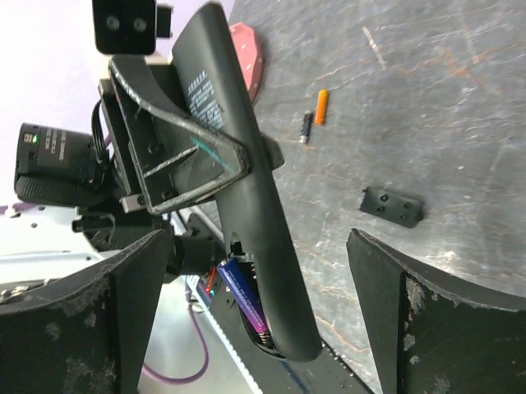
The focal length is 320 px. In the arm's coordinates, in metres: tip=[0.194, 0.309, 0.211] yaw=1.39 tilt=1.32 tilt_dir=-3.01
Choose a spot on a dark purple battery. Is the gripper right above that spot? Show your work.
Dark purple battery: at (233, 277)
Spot straight below the gripper: (256, 236)
Error right in the image ≈ -0.010 m
Error up in the image ≈ -0.018 m
Image right, in the arm's axes = (cos(yaw), sin(yaw)) = (cos(1.39), sin(1.39)) = (0.180, 0.984)
Image up, in the arm's axes = (-sin(yaw), cos(yaw)) = (-0.984, 0.180)
Move = error right · image right + error up · image up = -0.010 · (0.180, 0.984) + (-0.018) · (-0.984, 0.180) = (0.016, -0.013) m
Goal = tip + move = (0.194, 0.309) + (0.016, -0.013) = (0.210, 0.296) m
Length of the move = √(0.016² + (-0.013)²) = 0.021 m
Lined up (within 0.02 m)? 0.021 ≥ 0.02, so no
